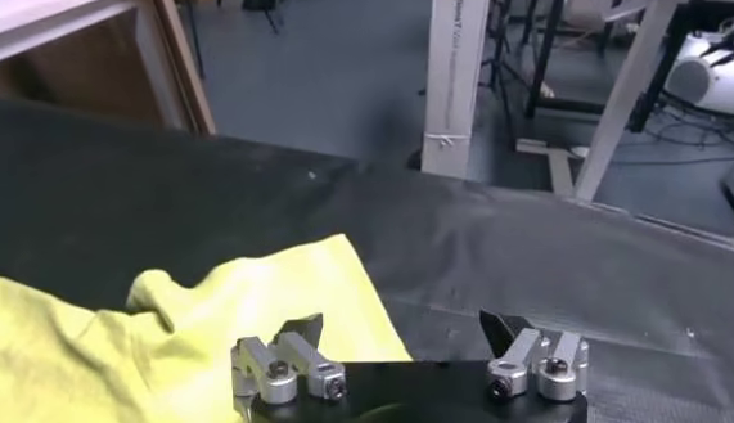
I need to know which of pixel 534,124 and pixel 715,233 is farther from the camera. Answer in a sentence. Pixel 534,124 is further.
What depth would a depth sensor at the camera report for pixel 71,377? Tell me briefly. Estimated at 23.0 centimetres.
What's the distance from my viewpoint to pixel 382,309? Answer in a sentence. It's about 26.1 centimetres away.
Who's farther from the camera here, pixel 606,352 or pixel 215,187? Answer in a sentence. Pixel 215,187 is further.
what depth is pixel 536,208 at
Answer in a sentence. It's about 33.1 centimetres away.
